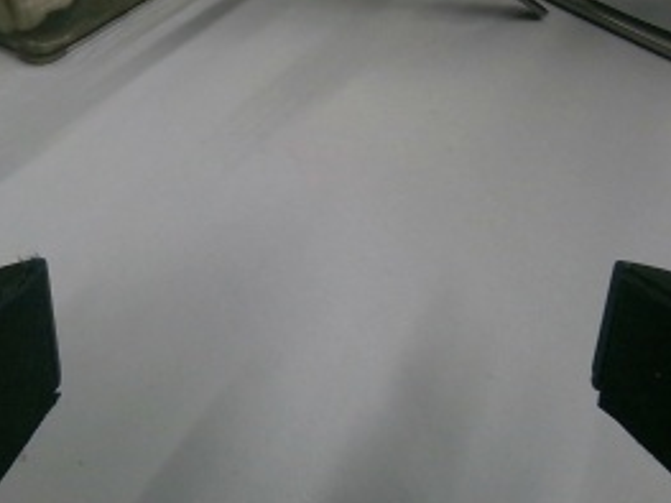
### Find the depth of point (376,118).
21.5 cm.

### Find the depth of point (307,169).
19.2 cm.

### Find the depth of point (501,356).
16.2 cm.

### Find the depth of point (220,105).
20.4 cm.

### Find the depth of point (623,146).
23.1 cm.

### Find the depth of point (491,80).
24.4 cm.

